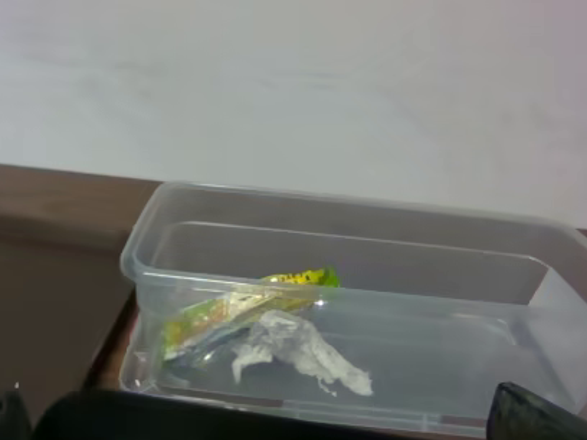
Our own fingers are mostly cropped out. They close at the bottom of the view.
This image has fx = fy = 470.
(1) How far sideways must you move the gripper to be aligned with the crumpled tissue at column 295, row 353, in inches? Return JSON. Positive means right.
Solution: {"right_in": 1.1}
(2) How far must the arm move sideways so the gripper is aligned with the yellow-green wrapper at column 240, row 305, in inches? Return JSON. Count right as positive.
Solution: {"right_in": -0.2}
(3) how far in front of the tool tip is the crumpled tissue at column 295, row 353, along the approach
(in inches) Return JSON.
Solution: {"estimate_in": 6.8}
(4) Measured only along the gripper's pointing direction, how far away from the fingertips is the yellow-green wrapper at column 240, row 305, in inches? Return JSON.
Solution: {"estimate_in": 6.7}
